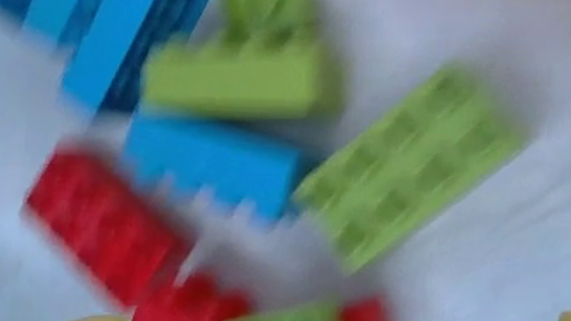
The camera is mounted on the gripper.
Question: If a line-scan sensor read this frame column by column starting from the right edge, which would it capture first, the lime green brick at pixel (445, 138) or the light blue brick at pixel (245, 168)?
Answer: the lime green brick

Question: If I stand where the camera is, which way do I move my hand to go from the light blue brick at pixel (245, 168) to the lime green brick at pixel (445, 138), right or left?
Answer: right

